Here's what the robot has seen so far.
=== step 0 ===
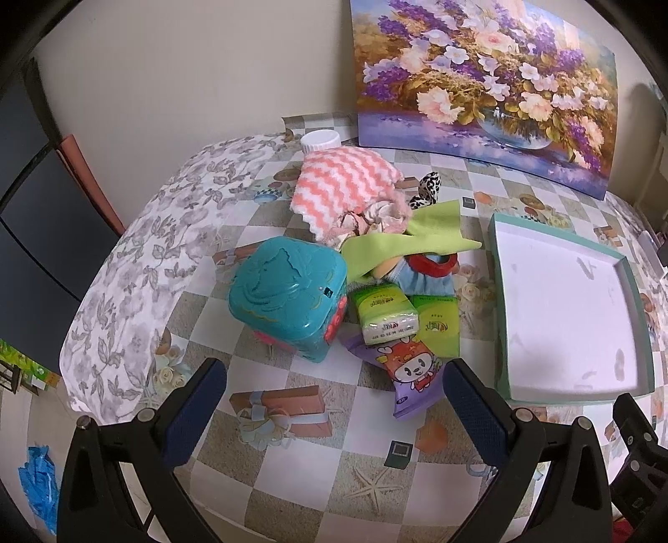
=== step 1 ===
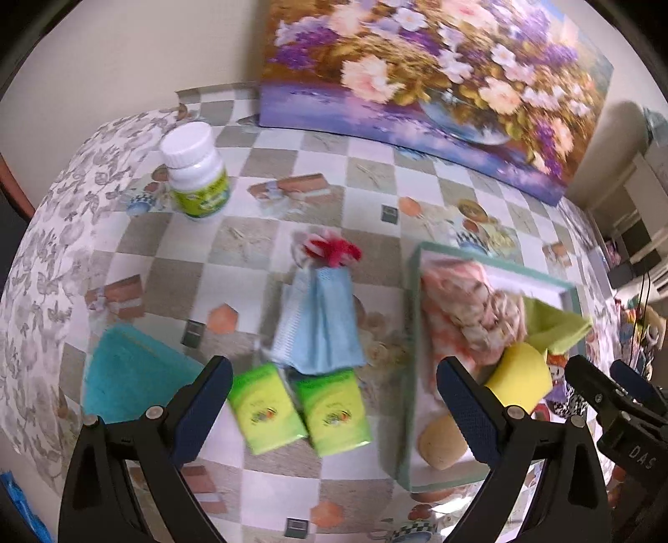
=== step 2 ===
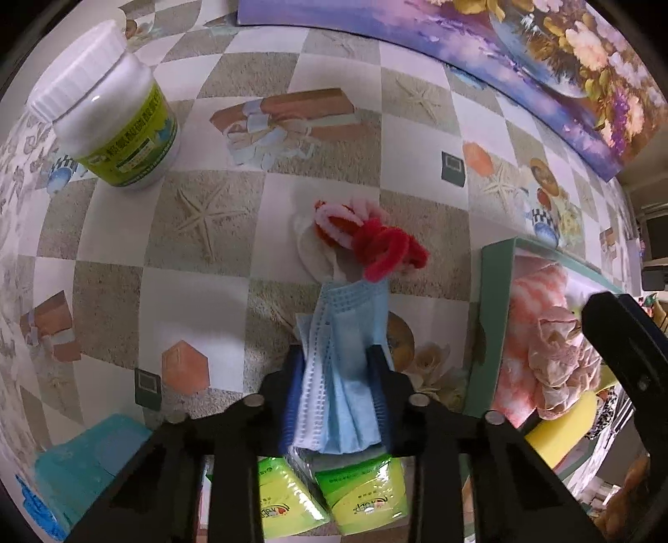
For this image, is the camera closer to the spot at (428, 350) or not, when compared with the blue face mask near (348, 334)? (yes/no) no
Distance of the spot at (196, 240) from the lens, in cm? 12.4 cm
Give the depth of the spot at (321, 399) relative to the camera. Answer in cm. 10.8 cm
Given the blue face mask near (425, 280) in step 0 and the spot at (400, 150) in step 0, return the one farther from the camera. the spot at (400, 150) in step 0
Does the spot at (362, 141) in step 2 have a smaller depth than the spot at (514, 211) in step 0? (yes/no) yes
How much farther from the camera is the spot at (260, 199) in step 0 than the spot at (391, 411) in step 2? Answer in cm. 31.8 cm
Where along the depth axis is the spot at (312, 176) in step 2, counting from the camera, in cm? 13.6 cm
